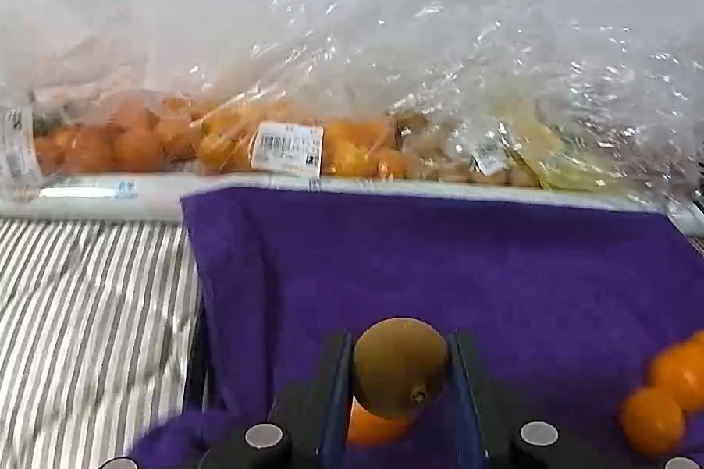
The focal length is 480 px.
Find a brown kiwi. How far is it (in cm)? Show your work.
Pixel: (399, 353)
Endpoints: (400, 317), (400, 417)
Apparent size = 417 − 317 = 100 px
Real size ≈ 2.5 cm
Depth = focal length × real size / apparent size = 480 × 2.5 / 100 = 12.0 cm
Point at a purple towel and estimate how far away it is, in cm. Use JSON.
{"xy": [568, 297], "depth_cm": 29.8}
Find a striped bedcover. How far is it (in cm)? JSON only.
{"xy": [13, 353], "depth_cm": 18.9}
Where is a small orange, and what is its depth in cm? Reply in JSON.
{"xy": [650, 417], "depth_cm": 19.5}
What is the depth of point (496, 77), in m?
0.390
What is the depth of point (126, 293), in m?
0.245
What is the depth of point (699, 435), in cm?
20.9
